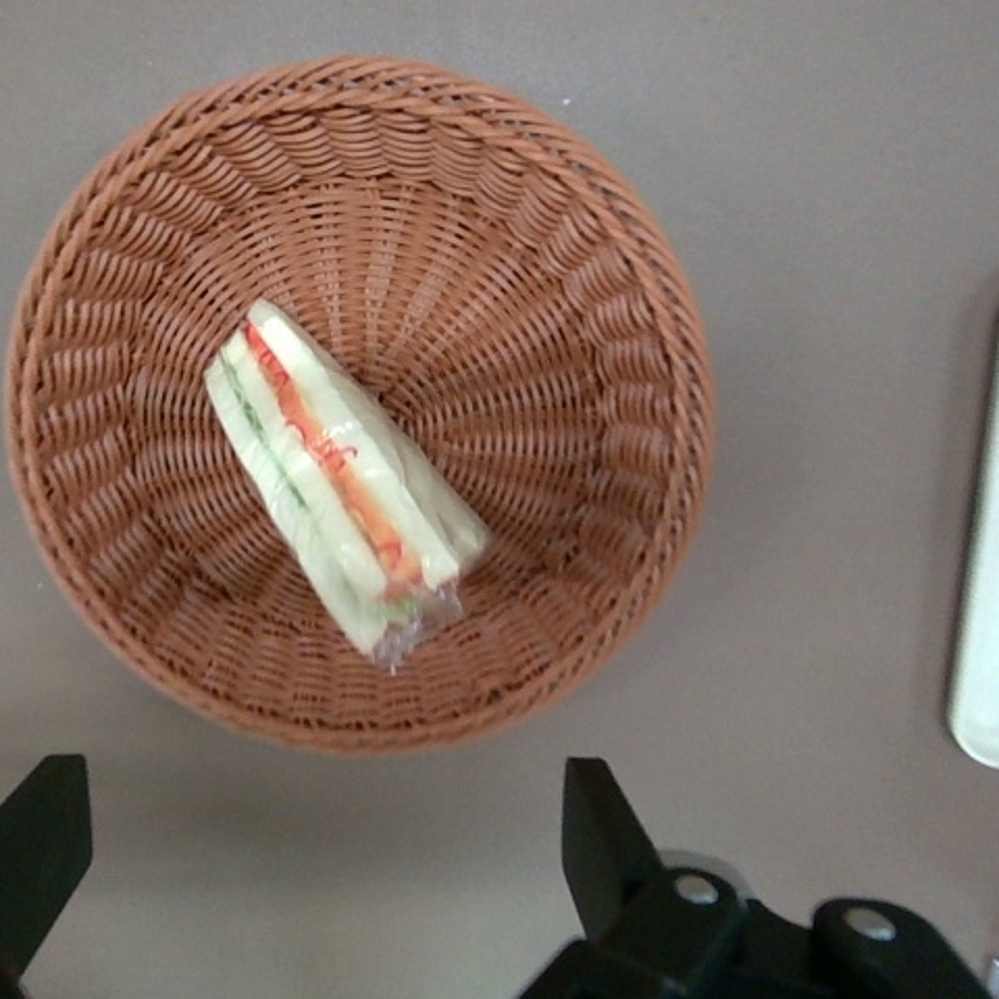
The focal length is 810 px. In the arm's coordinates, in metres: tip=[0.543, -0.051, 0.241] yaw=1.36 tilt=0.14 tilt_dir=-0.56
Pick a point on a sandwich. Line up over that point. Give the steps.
Sandwich: pixel (338, 485)
Where the gripper would land: (371, 561)
Gap right in the picture ~ -0.013 m
Gap up in the picture ~ 0.021 m
Picture right, in the arm's axes = (cos(yaw), sin(yaw)) = (cos(1.36), sin(1.36)) = (0.209, 0.978)
Picture up, in the arm's axes = (-sin(yaw), cos(yaw)) = (-0.978, 0.209)
Move = gap right * picture right + gap up * picture up = -0.013 * (0.209, 0.978) + 0.021 * (-0.978, 0.209) = (-0.023, -0.008) m
Target = tip + move = (0.543, -0.051) + (-0.023, -0.008) = (0.520, -0.059) m
Distance to move = sqrt((-0.023)**2 + (-0.008)**2) = 0.024 m
Already lined up (within 0.02 m)? 0.024 >= 0.02, so no
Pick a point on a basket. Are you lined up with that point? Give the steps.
Basket: pixel (554, 313)
Where the gripper would land: (371, 561)
Gap right in the picture ~ 0.075 m
Gap up in the picture ~ 0.076 m
Picture right, in the arm's axes = (cos(yaw), sin(yaw)) = (cos(1.36), sin(1.36)) = (0.209, 0.978)
Picture up, in the arm's axes = (-sin(yaw), cos(yaw)) = (-0.978, 0.209)
Move = gap right * picture right + gap up * picture up = 0.075 * (0.209, 0.978) + 0.076 * (-0.978, 0.209) = (-0.059, 0.089) m
Target = tip + move = (0.543, -0.051) + (-0.059, 0.089) = (0.484, 0.038) m
Distance to move = sqrt((-0.059)**2 + 0.089**2) = 0.107 m
Lined up (within 0.02 m)? 0.107 >= 0.02, so no
